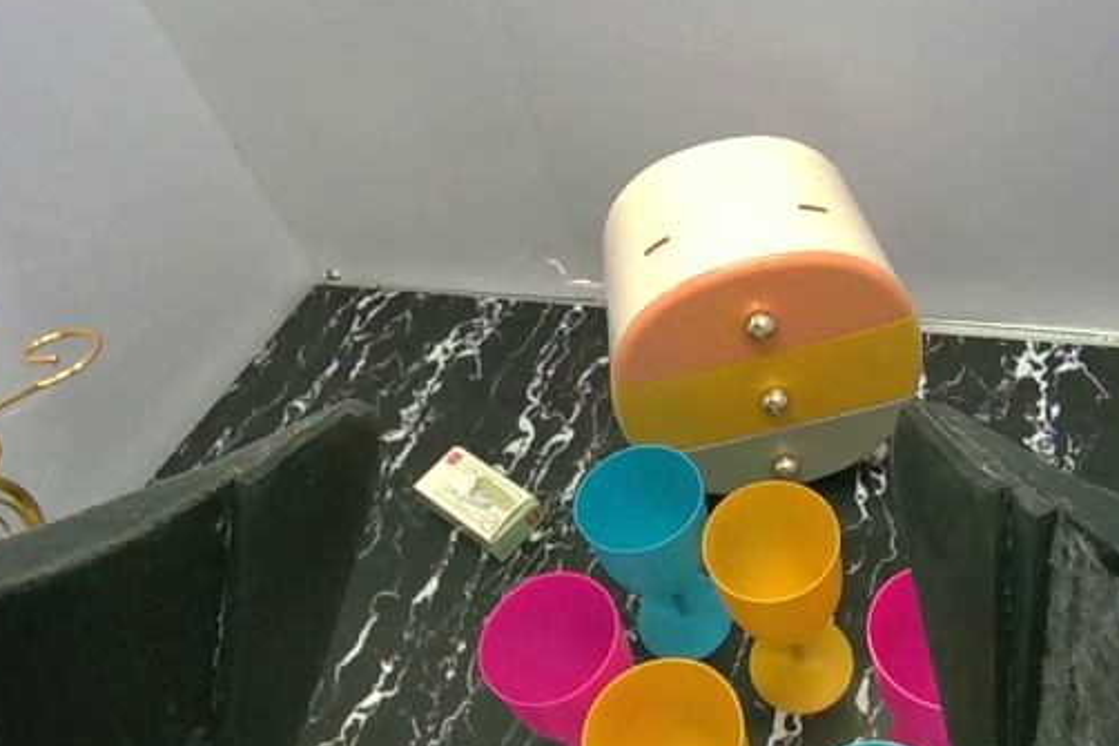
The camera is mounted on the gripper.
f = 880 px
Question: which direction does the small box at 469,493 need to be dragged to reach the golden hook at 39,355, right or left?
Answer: left

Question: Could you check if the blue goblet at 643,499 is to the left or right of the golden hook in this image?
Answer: right

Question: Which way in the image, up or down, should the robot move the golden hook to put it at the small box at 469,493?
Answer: down

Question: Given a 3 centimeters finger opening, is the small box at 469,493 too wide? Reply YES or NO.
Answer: YES.

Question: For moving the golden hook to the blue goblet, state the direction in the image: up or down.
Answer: down

